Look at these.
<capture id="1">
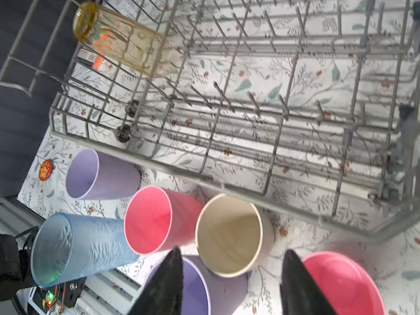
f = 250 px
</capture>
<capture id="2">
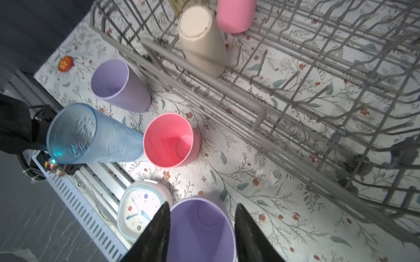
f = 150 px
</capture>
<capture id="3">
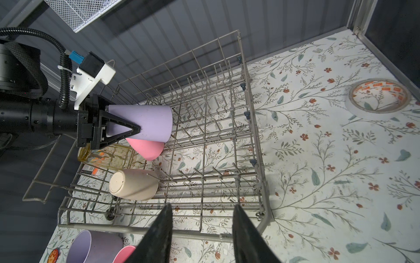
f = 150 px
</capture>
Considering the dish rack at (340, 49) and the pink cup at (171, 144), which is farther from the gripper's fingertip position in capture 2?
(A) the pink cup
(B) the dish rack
B
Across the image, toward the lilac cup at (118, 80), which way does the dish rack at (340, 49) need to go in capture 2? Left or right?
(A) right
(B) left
B
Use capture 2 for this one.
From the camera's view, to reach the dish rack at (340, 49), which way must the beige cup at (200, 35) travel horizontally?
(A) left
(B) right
B
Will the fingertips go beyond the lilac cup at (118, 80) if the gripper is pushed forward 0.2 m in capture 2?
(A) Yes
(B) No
B
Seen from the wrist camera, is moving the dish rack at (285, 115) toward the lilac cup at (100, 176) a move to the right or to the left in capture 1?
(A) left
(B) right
A
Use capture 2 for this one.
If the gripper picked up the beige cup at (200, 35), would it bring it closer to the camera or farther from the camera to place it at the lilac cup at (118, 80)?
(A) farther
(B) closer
A
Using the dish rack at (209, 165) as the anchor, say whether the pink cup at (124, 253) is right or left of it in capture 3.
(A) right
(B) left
B
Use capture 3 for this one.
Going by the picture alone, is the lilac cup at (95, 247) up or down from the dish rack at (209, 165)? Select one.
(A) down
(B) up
A
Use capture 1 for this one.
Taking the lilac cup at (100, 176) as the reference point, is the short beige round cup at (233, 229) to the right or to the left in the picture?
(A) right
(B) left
A
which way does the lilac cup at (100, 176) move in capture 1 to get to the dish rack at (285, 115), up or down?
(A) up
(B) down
A
